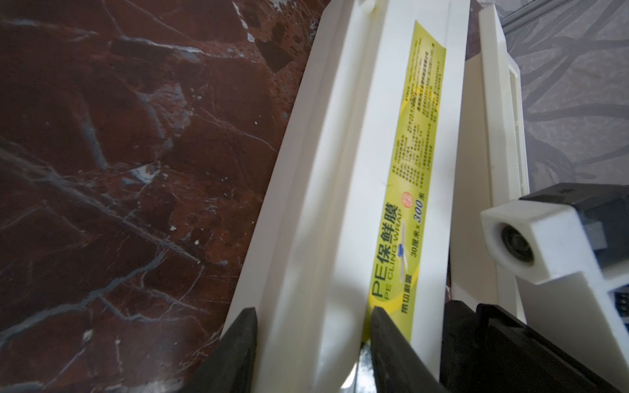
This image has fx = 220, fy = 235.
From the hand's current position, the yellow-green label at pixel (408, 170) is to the right.
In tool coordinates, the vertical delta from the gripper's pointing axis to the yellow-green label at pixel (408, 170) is 5cm up.
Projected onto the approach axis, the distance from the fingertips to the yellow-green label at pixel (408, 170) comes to 5cm.
